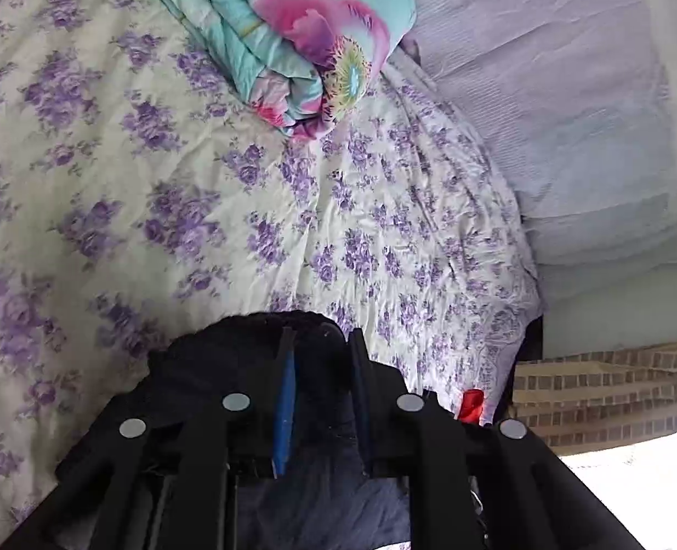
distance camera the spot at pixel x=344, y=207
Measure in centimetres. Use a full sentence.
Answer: From the viewpoint of this photo, the spot at pixel x=344, y=207 is 44.6 cm away.
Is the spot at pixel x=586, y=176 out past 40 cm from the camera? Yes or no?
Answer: yes
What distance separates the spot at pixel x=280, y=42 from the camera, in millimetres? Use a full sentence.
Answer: The spot at pixel x=280, y=42 lies at roughly 266 mm from the camera.
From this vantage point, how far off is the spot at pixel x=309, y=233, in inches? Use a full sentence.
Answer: From where the picture was taken, the spot at pixel x=309, y=233 is about 15.2 in away.
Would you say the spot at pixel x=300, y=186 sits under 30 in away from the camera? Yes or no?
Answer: yes
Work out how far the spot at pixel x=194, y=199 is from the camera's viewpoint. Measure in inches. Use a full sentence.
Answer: The spot at pixel x=194, y=199 is at a depth of 10.2 in.
